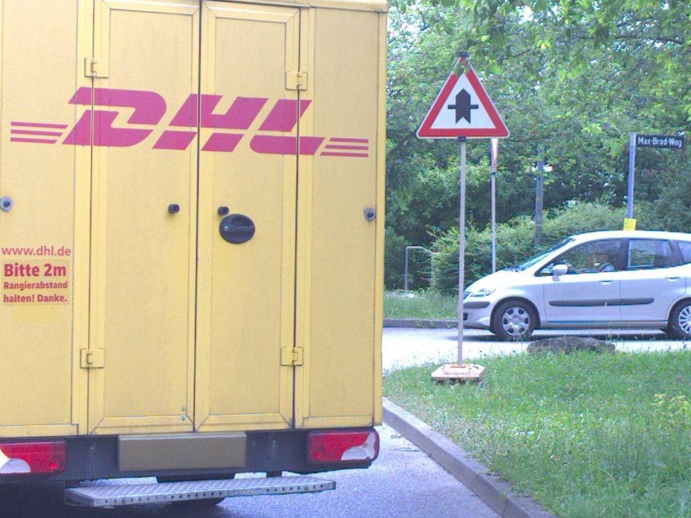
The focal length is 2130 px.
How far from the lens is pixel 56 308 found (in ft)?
30.7

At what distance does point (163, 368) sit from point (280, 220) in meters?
0.90

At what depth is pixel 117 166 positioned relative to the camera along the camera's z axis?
9483mm

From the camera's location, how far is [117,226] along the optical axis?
31.1 ft

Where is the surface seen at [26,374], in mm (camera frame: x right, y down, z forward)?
(-1388, 500, 9284)

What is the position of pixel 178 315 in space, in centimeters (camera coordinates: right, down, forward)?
(-76, 25, 963)

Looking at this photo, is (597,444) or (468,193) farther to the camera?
(468,193)

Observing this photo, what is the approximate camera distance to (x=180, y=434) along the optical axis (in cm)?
963

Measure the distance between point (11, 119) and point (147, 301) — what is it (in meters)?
1.02

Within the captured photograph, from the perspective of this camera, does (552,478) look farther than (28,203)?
Yes

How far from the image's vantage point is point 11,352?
927 centimetres

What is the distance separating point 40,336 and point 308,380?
53.5 inches

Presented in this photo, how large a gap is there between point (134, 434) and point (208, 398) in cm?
38

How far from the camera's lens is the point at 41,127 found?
30.6 ft

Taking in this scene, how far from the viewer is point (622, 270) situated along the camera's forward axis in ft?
97.4

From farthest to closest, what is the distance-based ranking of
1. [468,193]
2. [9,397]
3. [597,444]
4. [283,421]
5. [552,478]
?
[468,193] > [597,444] > [552,478] > [283,421] > [9,397]

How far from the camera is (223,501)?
956 cm

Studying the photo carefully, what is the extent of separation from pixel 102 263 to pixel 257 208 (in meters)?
0.80

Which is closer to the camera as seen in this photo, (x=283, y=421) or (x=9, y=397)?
(x=9, y=397)

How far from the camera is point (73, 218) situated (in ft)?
30.8

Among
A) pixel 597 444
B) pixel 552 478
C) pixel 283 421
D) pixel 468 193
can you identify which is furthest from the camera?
pixel 468 193

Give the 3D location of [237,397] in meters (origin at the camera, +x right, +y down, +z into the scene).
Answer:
(-0.49, 0.63, 9.77)

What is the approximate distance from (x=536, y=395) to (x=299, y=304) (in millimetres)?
8464
